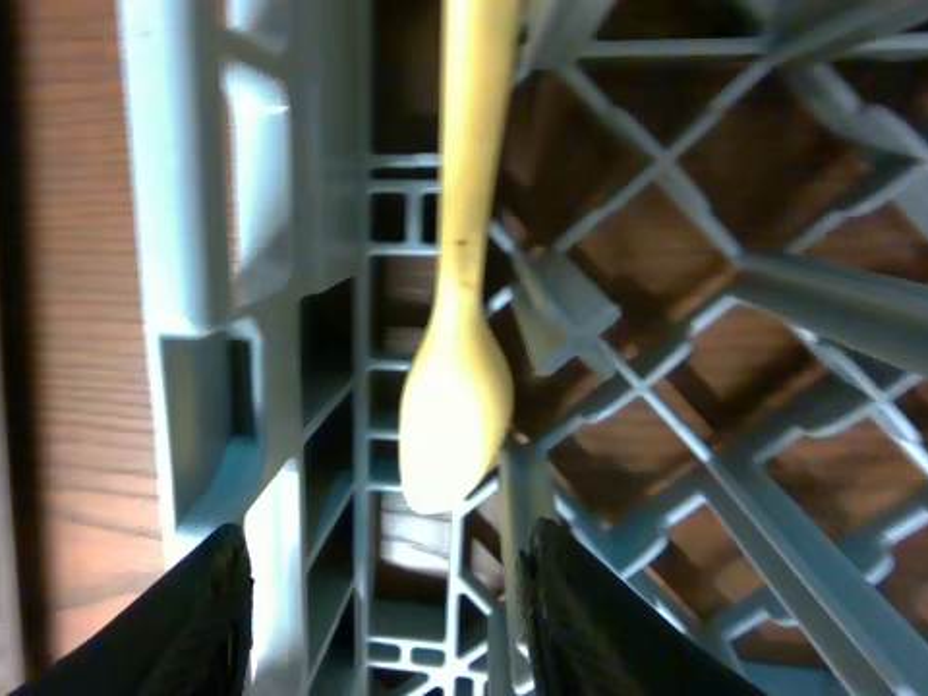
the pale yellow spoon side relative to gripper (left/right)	right
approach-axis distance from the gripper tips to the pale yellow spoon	0.063m
